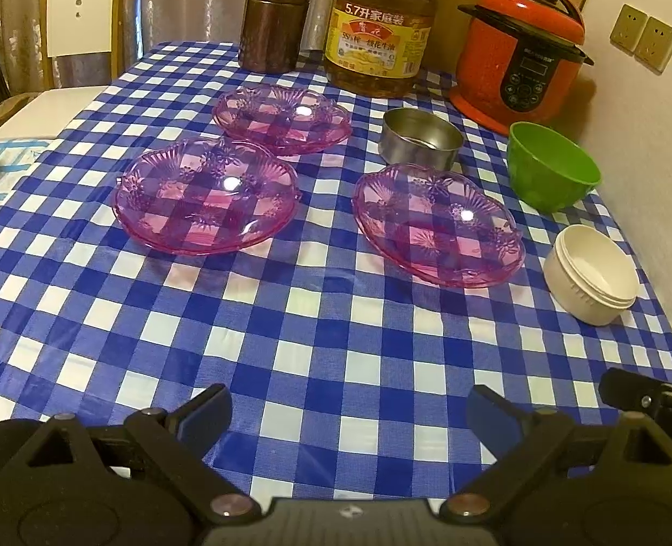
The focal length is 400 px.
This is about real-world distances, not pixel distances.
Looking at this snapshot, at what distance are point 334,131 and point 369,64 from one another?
173 millimetres

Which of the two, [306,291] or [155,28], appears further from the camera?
[155,28]

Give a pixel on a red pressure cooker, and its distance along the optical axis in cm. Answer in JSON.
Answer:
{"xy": [520, 54], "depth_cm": 52.3}

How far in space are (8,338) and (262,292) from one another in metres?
0.236

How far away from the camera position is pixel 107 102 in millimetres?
516

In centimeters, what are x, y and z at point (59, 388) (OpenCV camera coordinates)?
(-21.1, 8.4, 24.3)

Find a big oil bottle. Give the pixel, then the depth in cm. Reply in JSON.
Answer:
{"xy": [382, 25], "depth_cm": 53.8}

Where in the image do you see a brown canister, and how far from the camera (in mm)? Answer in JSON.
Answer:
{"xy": [274, 19], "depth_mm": 587}

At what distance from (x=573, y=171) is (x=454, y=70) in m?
0.393

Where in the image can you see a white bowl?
(592, 273)

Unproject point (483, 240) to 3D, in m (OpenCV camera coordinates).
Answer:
(0.163, -0.037, 0.426)

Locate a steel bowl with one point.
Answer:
(420, 138)

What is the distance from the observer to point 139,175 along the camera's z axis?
0.408 m

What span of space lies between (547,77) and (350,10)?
33.2 centimetres

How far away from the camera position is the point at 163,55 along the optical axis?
0.659 meters

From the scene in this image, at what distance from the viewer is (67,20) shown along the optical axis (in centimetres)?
104.5

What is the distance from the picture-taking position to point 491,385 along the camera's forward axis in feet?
1.021

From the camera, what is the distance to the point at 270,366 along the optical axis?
296 millimetres

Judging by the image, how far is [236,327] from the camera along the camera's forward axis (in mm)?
313

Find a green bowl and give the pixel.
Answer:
(552,165)

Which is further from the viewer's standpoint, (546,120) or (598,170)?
(546,120)

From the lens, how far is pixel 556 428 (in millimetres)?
80

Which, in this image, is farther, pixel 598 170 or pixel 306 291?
pixel 598 170
